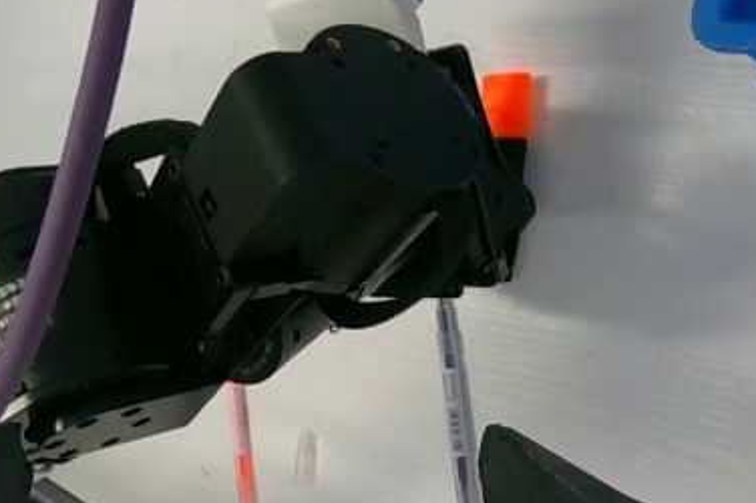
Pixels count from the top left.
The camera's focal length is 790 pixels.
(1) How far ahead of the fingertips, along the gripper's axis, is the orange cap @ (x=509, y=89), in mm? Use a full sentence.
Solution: Ignoring sideways offset, the orange cap @ (x=509, y=89) is ahead of the fingertips along the approach axis by 267 millimeters.
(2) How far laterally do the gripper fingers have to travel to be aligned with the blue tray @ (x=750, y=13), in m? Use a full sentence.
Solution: The lateral shift required before the jaws line up with the blue tray @ (x=750, y=13) is 0.163 meters right.
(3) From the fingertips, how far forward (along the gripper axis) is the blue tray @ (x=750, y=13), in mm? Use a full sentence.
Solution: The approach-axis offset between the TCP and the blue tray @ (x=750, y=13) is 175 millimeters.
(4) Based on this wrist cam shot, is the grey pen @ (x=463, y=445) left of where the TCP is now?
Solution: No
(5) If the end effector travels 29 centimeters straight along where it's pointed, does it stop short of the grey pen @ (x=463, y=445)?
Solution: No
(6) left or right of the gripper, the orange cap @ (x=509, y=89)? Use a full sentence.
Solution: Horizontally, the orange cap @ (x=509, y=89) is offset from the gripper to the right.
